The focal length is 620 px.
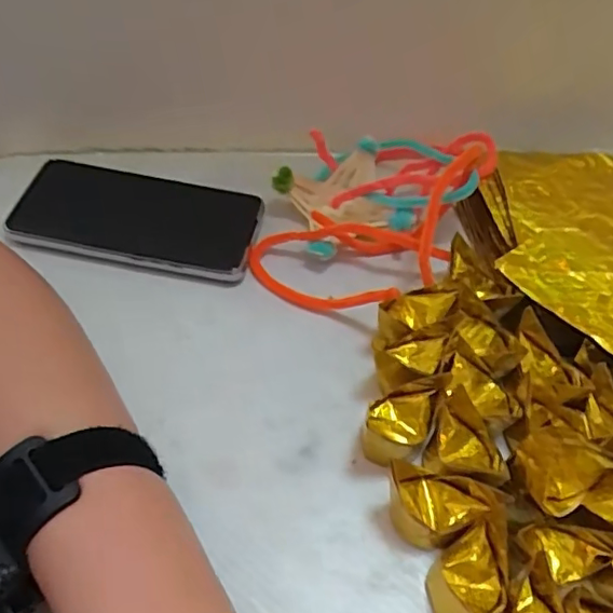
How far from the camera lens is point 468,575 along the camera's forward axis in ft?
0.98

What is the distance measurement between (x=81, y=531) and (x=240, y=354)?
16.6 centimetres

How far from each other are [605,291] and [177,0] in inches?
11.28

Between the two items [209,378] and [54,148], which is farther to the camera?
[54,148]

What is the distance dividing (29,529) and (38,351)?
0.294ft

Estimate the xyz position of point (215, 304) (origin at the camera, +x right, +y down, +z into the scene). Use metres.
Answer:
(-0.060, -0.001, 0.405)

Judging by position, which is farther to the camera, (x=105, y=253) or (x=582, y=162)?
(x=582, y=162)

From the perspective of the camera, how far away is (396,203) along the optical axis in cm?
43.0

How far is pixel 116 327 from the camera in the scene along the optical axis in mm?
390

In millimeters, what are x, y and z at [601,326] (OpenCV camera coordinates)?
(172, 12, 355)

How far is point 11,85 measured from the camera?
0.41 metres

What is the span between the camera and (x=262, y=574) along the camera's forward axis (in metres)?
0.30

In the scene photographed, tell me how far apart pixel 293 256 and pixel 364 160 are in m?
0.09

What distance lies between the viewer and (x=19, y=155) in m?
0.46

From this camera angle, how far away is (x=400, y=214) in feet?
1.42

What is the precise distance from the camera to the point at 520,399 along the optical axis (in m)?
0.34

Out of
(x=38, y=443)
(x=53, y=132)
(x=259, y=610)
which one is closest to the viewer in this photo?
(x=38, y=443)

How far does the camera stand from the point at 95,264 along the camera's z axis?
411 mm

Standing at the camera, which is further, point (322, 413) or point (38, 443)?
point (322, 413)

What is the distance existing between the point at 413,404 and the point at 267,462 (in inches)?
3.49

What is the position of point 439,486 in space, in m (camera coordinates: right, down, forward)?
(0.070, 0.094, 0.319)

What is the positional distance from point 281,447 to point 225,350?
7.5 centimetres

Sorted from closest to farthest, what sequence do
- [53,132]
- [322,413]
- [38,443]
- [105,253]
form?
[38,443] < [322,413] < [105,253] < [53,132]
